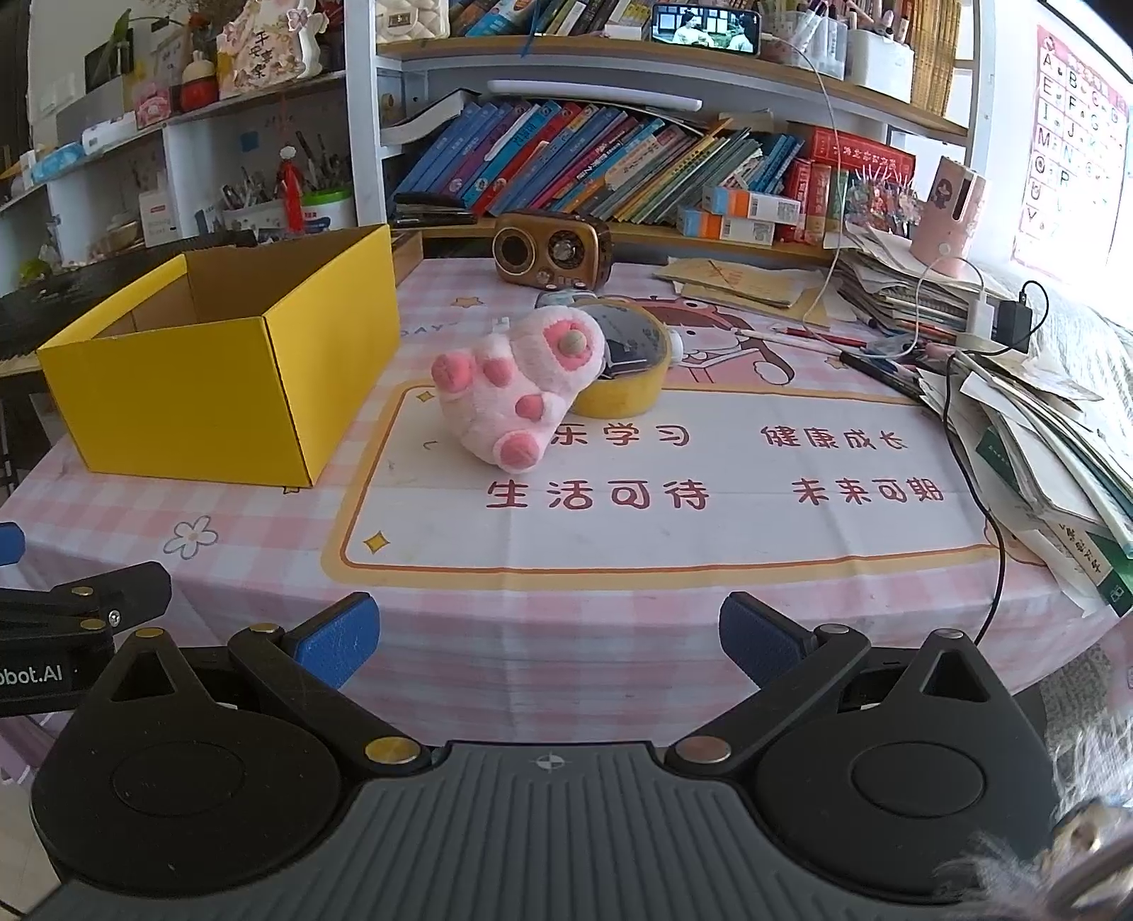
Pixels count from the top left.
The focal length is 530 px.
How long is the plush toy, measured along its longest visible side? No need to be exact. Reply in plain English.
It's about 4 in long.
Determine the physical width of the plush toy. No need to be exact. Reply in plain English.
Just about 3 in.
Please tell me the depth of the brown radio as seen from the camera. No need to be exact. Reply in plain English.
The camera is 22 in from the brown radio.
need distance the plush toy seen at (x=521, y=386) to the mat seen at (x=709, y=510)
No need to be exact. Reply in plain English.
The distance is about 5 in.
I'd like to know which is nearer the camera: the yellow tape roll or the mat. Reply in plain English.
That would be the mat.
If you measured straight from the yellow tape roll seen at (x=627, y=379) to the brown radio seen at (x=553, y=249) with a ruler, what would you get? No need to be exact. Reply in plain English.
My estimate is 11 in.
